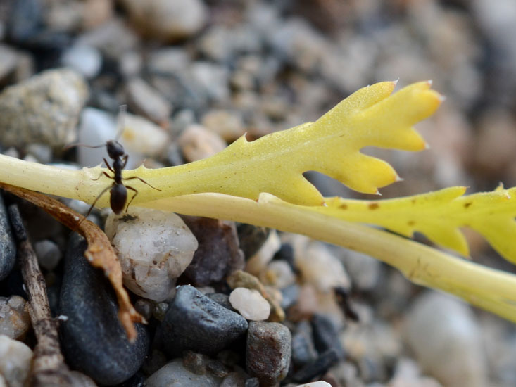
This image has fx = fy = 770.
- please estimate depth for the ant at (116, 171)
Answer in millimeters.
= 50
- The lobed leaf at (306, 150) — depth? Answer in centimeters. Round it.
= 5
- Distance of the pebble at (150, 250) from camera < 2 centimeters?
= no
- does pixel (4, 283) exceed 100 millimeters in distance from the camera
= no
